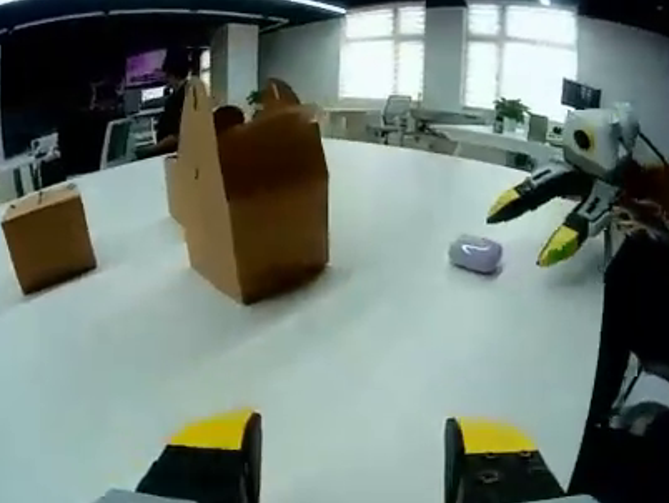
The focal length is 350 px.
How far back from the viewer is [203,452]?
79 millimetres

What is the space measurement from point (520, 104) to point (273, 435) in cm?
333.9

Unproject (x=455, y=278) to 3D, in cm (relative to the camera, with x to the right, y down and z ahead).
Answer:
(10.9, 2.5, 30.3)

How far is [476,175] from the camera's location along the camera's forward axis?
2.335ft

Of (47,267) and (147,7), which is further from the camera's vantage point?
(147,7)

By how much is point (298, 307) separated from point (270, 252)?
47 millimetres

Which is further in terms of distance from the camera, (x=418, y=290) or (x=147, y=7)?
(x=147, y=7)

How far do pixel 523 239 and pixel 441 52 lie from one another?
484.3 cm

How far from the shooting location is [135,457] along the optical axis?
13.3 centimetres

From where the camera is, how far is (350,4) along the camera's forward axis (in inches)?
181.67

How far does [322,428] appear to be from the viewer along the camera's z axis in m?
0.161

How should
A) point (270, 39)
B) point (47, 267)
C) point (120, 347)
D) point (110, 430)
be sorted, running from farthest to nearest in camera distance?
1. point (270, 39)
2. point (47, 267)
3. point (120, 347)
4. point (110, 430)

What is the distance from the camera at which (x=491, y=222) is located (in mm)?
353

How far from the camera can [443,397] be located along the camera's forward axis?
0.586 ft

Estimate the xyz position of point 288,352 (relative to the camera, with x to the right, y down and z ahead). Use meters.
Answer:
(-0.029, 0.064, 0.216)

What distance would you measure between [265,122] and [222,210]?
0.224 feet

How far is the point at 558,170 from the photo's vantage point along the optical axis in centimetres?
33.0

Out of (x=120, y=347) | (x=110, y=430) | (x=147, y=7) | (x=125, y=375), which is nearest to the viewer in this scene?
(x=110, y=430)

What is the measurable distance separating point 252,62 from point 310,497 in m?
6.694

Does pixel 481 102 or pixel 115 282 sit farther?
pixel 481 102

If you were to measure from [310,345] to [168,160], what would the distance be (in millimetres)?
343

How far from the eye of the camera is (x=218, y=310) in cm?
25.6

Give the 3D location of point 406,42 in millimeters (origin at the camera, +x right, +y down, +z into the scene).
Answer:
(1040, -3072, 4427)
